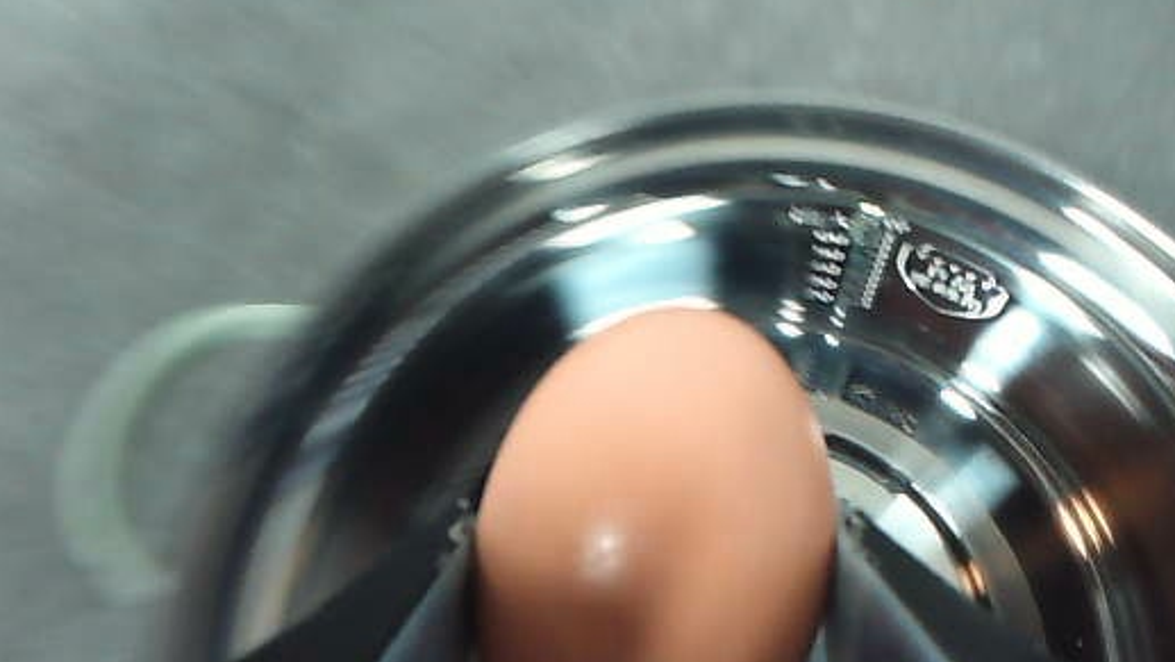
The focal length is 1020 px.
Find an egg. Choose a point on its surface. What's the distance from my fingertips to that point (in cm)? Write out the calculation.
Where the fingertips would meet: at (663, 529), depth ≈ 13.4 cm
Egg: at (657, 528), depth ≈ 10.3 cm
Ahead = object depth - fingertip depth = 10.3 - 13.4 = -3.1 cm
Right of the fingertips ≈ 0.0 cm
Down from the fingertips ≈ -0.6 cm
Distance = √(ahead² + right² + down²) = √((-3.1)² + 0.0² + (-0.6)²) = 3.2 cm
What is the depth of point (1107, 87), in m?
0.391
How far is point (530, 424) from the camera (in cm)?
11.6
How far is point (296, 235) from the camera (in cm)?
38.5
